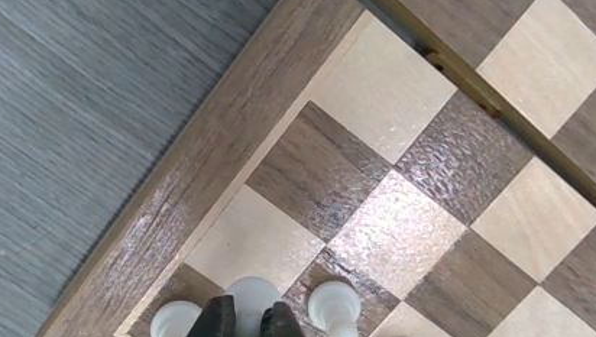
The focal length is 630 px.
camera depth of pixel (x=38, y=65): 7.5 inches.
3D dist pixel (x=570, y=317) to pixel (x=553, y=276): 0.6 inches.
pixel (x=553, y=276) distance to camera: 7.6 inches.
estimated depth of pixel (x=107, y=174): 7.9 inches.
